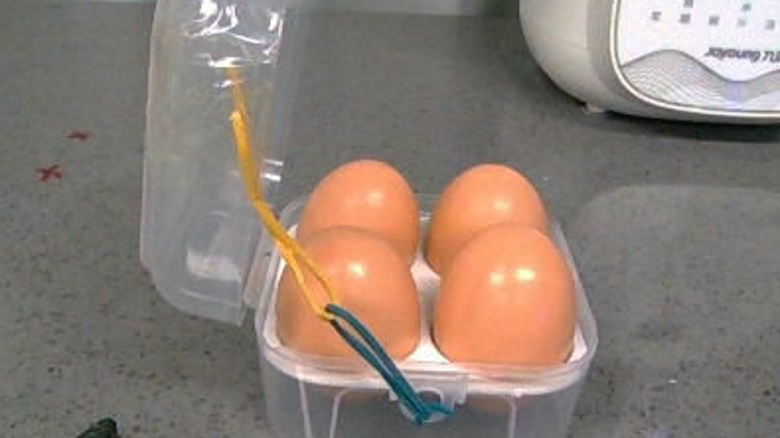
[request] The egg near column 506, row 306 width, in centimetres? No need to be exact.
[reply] ~4 centimetres
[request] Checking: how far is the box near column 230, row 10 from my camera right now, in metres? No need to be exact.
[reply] ~0.17 metres
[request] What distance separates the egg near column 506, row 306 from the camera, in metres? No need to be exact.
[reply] ~0.22 metres
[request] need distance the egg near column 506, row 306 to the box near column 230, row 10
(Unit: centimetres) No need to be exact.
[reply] ~11 centimetres
